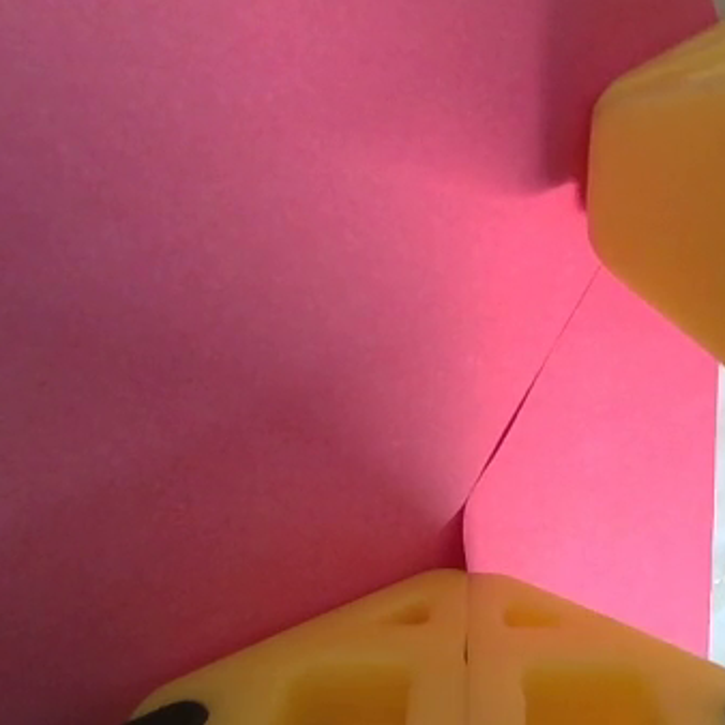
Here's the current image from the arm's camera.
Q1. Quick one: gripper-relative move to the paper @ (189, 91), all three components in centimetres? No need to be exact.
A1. Getting the fingertips onto the paper @ (189, 91) requires moving 2 cm to the left, 6 cm up and 1 cm back.

